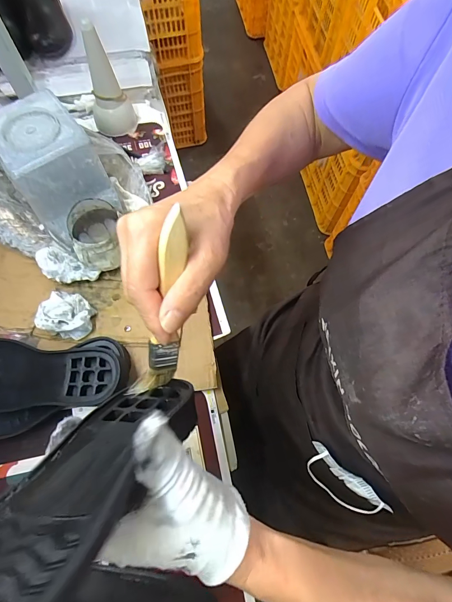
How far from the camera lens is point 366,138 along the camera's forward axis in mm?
315

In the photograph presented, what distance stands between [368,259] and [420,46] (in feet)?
0.480

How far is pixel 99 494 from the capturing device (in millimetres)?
156

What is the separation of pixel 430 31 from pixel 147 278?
24.5cm

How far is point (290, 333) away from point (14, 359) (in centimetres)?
34.2

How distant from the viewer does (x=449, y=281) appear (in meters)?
0.188

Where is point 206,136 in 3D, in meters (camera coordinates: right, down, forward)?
(-0.092, -0.790, 1.594)

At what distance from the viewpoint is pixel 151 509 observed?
17.5 centimetres

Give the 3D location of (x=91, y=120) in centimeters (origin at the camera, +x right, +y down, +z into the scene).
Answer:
(-23.5, -31.6, 57.8)

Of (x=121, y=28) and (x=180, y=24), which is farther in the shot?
(x=180, y=24)

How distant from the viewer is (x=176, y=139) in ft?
5.096

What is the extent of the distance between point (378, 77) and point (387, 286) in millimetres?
182

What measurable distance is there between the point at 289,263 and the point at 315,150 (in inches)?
42.12

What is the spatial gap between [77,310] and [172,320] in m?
0.256

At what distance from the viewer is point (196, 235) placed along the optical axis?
210mm

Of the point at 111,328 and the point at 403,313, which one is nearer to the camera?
the point at 403,313

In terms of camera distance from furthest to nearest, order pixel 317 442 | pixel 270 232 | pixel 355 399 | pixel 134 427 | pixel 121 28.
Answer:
pixel 270 232, pixel 121 28, pixel 317 442, pixel 355 399, pixel 134 427

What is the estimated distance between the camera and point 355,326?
218 mm

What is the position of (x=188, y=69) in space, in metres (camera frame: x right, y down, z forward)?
(-0.142, -0.876, 1.262)

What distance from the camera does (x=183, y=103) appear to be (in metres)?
1.396

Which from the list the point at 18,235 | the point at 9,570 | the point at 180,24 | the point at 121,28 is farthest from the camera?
the point at 180,24

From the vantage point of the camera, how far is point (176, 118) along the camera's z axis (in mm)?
1451

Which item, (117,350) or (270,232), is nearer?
(117,350)
